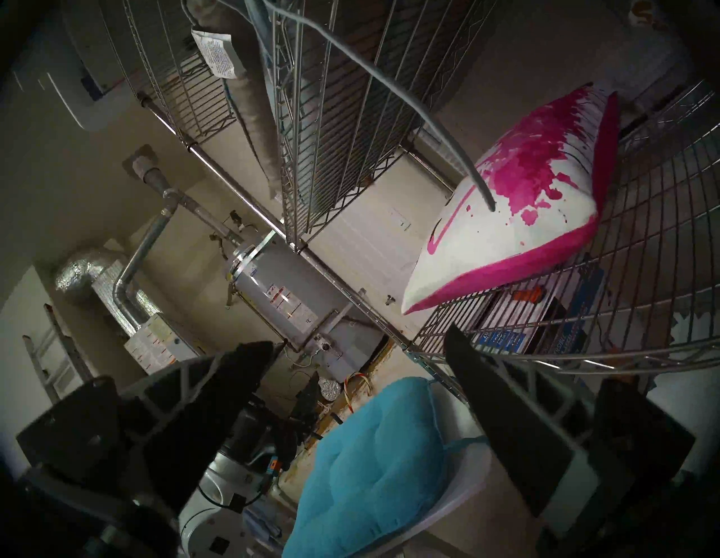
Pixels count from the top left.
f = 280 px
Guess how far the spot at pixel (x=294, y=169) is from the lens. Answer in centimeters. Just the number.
34.9

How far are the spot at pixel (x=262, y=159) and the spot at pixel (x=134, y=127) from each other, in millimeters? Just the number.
2280

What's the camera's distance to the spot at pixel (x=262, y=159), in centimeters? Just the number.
49.0

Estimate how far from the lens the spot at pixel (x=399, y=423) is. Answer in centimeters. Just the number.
61.6

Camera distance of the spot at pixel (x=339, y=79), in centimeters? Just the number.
28.1

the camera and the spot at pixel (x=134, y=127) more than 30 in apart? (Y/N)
Y

